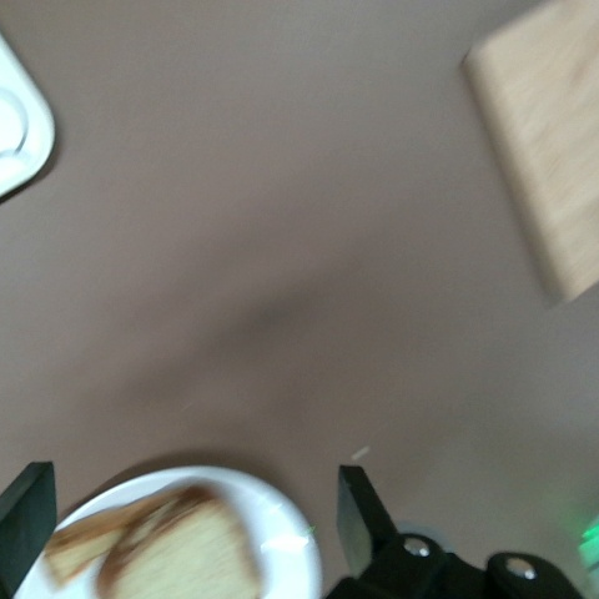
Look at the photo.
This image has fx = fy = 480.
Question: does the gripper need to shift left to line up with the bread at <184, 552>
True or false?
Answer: True

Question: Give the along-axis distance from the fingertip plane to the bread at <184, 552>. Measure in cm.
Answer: 14.0

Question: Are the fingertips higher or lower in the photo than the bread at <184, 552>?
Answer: Higher

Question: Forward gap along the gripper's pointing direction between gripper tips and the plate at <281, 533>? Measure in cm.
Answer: 19.2

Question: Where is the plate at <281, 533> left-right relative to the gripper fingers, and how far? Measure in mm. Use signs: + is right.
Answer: +50

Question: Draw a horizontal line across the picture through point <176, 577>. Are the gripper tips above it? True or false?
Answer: True

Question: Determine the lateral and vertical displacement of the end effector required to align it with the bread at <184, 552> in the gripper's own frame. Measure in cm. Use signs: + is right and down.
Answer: [-2.0, +12.3]

